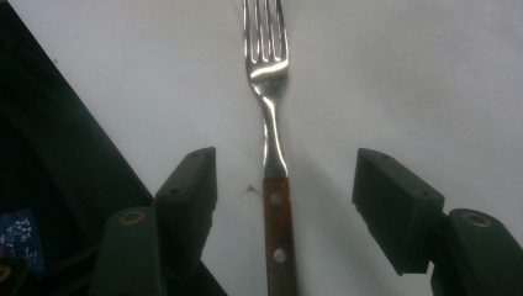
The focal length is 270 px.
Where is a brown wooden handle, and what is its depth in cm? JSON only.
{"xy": [280, 257], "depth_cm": 13.1}
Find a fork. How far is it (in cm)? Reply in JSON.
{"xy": [265, 48], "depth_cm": 15.2}
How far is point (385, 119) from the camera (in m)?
0.139
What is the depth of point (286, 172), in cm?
14.1
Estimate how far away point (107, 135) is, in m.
0.160
